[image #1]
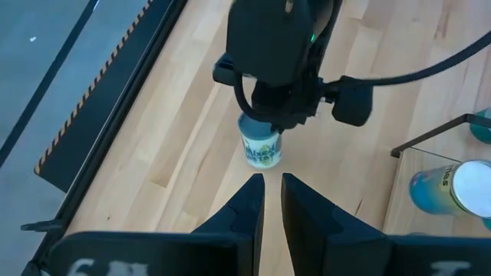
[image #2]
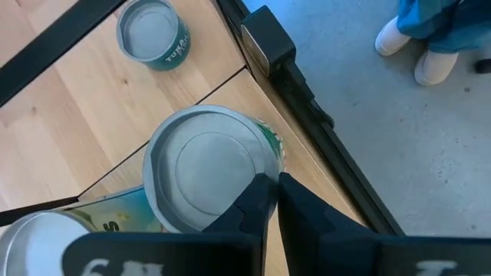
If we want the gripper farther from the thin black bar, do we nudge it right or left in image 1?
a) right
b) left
b
